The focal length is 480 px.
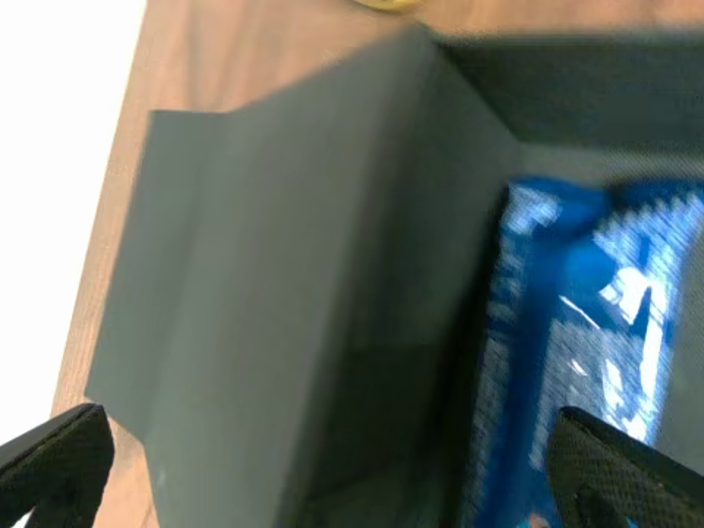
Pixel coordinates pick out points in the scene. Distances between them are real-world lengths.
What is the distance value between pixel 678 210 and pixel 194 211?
9.23 inches

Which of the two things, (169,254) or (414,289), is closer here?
(414,289)

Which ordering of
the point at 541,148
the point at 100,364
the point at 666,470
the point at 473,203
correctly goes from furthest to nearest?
1. the point at 100,364
2. the point at 541,148
3. the point at 473,203
4. the point at 666,470

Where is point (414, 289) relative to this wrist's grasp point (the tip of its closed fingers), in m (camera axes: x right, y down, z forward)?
(0.024, -0.027, 0.042)

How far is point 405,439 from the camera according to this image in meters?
0.155

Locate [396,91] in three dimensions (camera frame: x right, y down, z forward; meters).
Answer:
(0.010, -0.041, 0.113)

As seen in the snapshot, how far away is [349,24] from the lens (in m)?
0.234

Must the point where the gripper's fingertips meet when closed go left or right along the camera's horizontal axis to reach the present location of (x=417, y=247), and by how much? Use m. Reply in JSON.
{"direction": "right", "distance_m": 0.024}

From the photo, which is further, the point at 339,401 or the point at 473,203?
the point at 473,203

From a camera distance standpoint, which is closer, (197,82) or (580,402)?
(580,402)

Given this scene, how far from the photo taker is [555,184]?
0.499ft

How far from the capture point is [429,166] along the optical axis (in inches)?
4.95

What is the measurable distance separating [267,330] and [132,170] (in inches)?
8.99

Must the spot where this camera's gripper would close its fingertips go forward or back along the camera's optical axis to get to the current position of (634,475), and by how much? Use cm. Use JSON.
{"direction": "back", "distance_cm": 2.3}

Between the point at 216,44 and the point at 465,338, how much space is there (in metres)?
0.236

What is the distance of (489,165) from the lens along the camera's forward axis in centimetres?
15.3

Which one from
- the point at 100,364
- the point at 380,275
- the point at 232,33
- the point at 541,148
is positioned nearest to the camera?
the point at 380,275

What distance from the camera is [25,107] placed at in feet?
1.022

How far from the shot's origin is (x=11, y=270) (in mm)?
322

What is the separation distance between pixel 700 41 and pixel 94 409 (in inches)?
5.15

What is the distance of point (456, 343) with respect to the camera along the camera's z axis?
16.7 cm

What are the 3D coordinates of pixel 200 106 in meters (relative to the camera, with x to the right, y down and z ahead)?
(-0.094, -0.098, 0.289)

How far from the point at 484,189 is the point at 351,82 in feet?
0.180

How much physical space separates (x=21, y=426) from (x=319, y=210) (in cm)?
34.8

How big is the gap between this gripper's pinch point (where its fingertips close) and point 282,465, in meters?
0.037

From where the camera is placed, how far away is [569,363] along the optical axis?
0.132 m

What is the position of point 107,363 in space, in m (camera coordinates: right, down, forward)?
(-0.163, 0.066, 0.307)
